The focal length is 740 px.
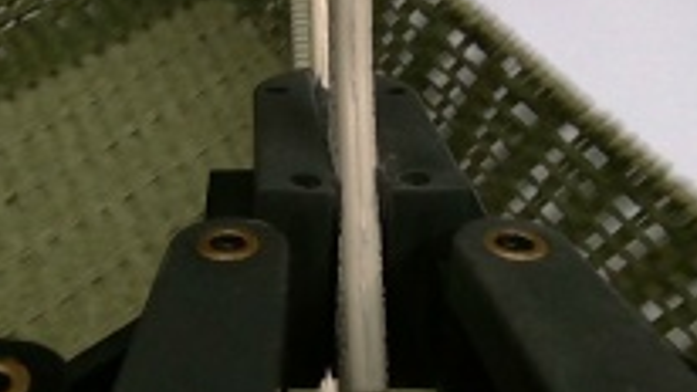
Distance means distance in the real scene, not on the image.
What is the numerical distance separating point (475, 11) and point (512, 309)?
0.175 meters

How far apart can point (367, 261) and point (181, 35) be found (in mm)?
297

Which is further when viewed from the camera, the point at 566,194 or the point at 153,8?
the point at 153,8

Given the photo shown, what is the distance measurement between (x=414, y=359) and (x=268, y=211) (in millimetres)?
25

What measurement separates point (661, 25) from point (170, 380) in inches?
15.41

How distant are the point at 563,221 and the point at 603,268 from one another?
0.019m

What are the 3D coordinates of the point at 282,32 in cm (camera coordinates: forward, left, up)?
(34.5, 3.2, 7.8)

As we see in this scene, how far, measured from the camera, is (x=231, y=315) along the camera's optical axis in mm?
67

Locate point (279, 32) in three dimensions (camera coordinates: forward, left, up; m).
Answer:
(0.347, 0.034, 0.079)

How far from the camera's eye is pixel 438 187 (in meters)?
0.088

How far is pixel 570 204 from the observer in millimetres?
241

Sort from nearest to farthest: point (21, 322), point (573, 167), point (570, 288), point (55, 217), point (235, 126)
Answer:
point (570, 288), point (573, 167), point (21, 322), point (55, 217), point (235, 126)

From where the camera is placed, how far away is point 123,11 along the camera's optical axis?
360 millimetres

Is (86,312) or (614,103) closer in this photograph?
(86,312)

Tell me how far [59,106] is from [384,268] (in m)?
0.284

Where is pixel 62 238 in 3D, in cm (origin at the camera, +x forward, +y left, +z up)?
(30.2, 12.1, -1.8)

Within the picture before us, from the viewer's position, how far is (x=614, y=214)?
0.227 metres

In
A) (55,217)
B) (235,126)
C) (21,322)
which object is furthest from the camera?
(235,126)

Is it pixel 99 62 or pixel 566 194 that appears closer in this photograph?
pixel 566 194

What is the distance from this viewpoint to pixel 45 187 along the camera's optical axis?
31.1 cm

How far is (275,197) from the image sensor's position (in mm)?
85

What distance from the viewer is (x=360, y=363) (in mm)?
84

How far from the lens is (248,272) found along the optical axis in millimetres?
73
